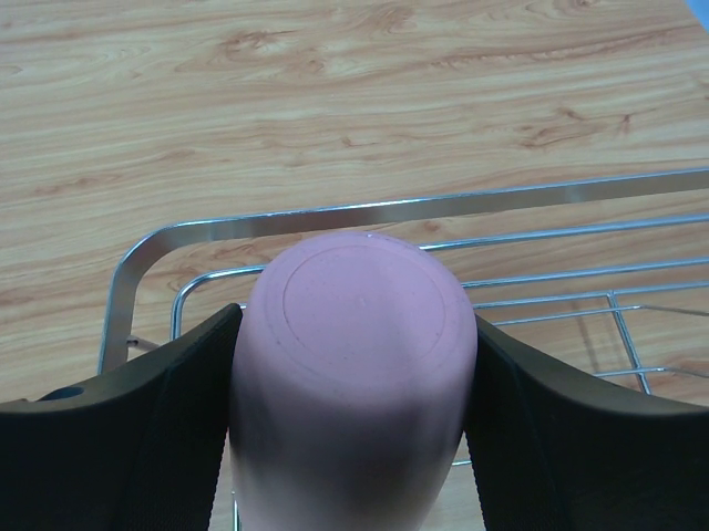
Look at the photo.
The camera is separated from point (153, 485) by 83 mm.
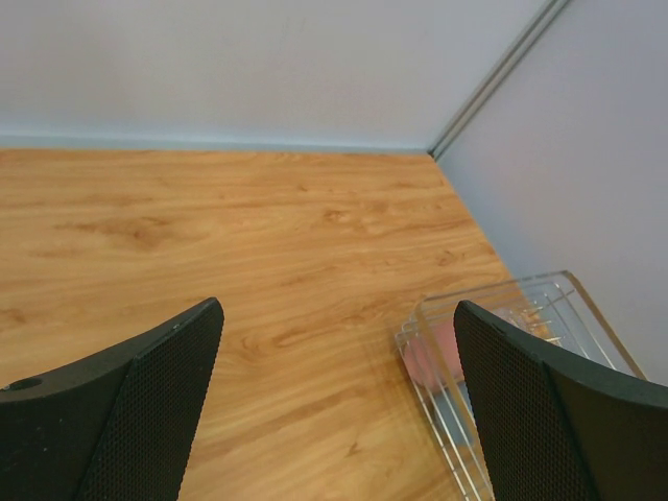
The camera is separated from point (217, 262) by 558 mm.
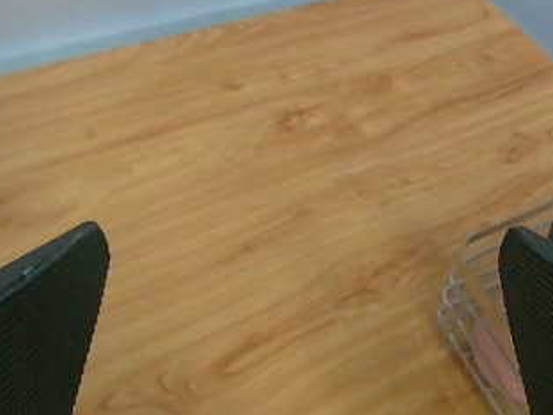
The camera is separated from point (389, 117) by 703 mm.
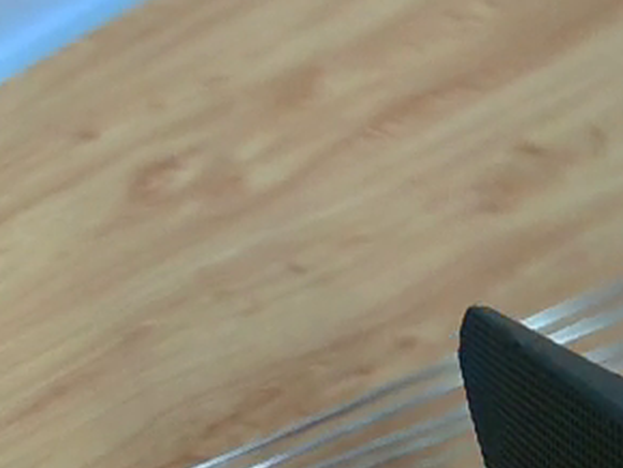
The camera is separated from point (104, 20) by 638 mm.
